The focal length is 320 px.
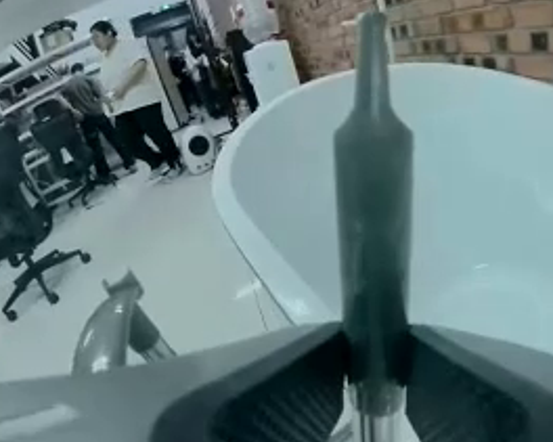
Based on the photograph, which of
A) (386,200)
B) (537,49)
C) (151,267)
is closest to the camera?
(386,200)

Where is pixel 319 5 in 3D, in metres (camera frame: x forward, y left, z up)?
(1.394, -0.162, 1.096)

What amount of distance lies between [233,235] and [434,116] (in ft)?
1.850

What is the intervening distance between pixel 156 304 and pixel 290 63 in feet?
5.082

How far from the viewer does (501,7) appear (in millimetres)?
477

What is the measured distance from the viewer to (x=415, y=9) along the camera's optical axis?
2.484 ft

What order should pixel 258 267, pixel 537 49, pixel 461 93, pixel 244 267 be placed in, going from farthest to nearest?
pixel 244 267 > pixel 461 93 > pixel 537 49 > pixel 258 267

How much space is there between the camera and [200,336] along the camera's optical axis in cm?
116.0

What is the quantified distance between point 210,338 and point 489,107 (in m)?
1.119

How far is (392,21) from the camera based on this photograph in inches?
35.43

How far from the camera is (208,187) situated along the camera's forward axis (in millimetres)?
2469

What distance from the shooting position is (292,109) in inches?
26.87

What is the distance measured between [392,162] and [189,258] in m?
1.657

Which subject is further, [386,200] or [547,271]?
[547,271]

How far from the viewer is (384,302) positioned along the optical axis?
0.312ft

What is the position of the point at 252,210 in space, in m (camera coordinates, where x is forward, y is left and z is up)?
(0.486, 0.036, 0.015)

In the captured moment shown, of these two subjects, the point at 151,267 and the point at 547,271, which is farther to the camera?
the point at 151,267

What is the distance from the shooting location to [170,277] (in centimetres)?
158.0

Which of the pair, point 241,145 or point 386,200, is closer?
point 386,200

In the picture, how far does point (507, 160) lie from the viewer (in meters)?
0.541

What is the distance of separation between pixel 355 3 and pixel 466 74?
2.386ft

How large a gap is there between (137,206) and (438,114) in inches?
102.95

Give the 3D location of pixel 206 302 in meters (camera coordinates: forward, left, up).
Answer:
(1.312, 0.284, -0.325)
